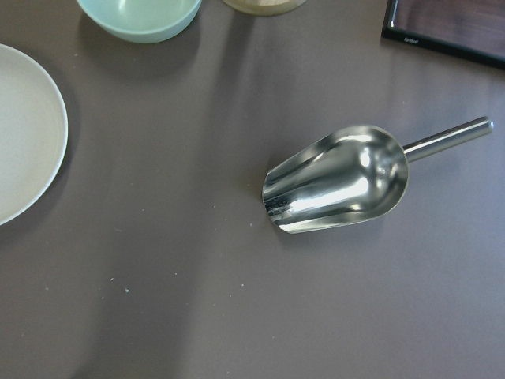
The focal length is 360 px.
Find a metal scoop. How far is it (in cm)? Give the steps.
Position in the image: (348, 179)
Edges: (266, 210), (489, 121)
Size in pixels = sqrt((489 - 266)^2 + (210 - 121)^2) = 240 px
Actual size: about 24.1 cm
Depth = focal length * actual size / size in pixels = 360 * 24.1 / 240 = 36.1 cm
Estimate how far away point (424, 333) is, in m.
0.383
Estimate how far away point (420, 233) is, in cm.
39.9
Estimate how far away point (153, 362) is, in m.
0.361
